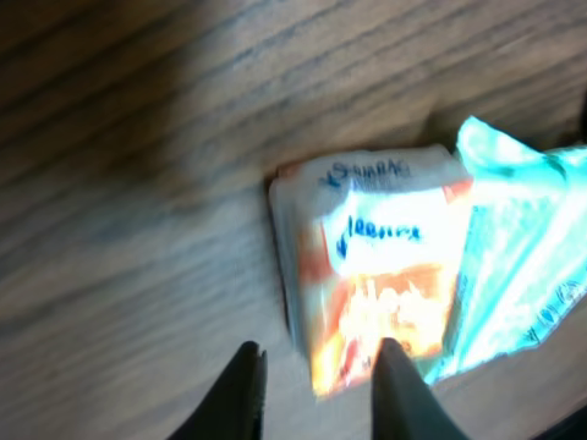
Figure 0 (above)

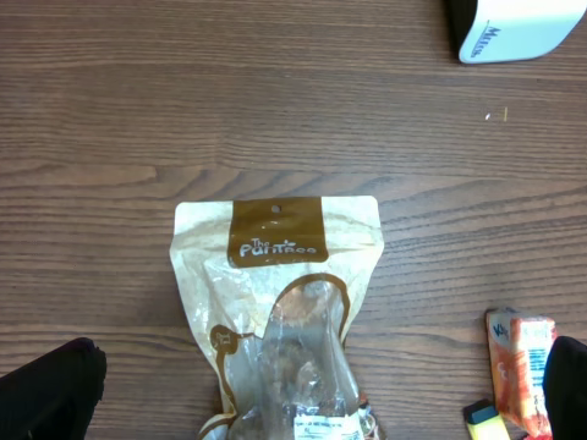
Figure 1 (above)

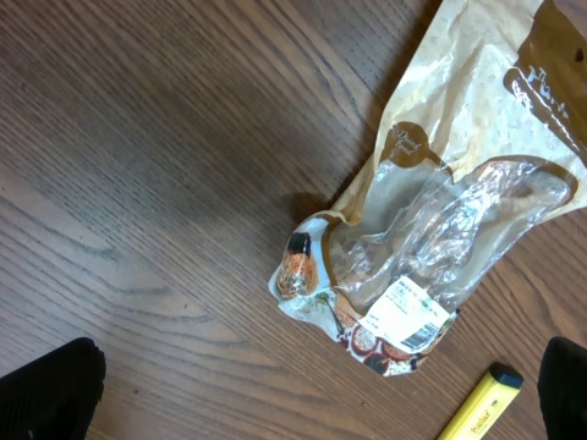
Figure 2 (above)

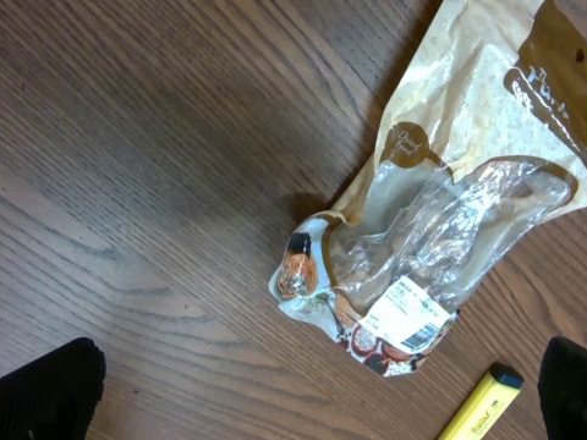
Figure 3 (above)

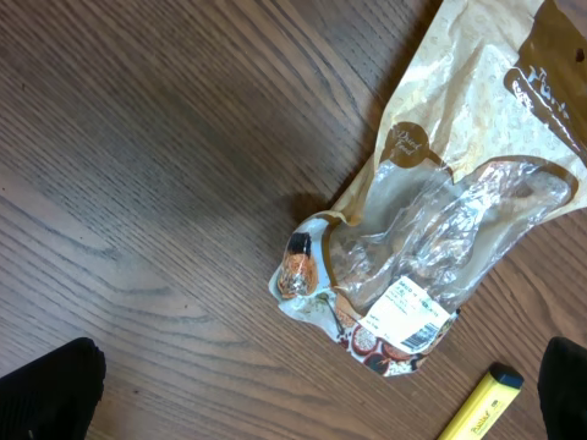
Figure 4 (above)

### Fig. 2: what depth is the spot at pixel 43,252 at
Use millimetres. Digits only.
230

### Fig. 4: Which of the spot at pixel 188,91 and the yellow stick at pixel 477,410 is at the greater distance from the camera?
yellow stick at pixel 477,410

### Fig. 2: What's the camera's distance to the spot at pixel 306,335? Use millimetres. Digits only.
261

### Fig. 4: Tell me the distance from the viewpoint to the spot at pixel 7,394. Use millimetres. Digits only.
72

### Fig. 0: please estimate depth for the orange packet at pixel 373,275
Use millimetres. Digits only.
106

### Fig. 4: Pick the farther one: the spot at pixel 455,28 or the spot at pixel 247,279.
spot at pixel 247,279

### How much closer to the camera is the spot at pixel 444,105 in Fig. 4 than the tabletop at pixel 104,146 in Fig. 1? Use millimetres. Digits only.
134

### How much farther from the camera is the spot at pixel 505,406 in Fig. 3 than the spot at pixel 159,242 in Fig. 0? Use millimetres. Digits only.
169

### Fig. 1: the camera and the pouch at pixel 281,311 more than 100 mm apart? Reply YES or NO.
YES

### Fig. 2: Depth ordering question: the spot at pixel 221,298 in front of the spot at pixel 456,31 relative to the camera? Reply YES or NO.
NO

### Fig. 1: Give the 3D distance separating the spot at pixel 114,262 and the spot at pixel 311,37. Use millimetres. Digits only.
243

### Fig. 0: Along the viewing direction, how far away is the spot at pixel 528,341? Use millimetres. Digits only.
178

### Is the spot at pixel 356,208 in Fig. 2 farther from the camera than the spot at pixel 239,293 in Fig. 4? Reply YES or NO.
NO

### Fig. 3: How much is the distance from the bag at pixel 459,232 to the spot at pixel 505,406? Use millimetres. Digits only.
161

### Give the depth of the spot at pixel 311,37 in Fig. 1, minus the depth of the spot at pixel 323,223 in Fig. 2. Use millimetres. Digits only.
129

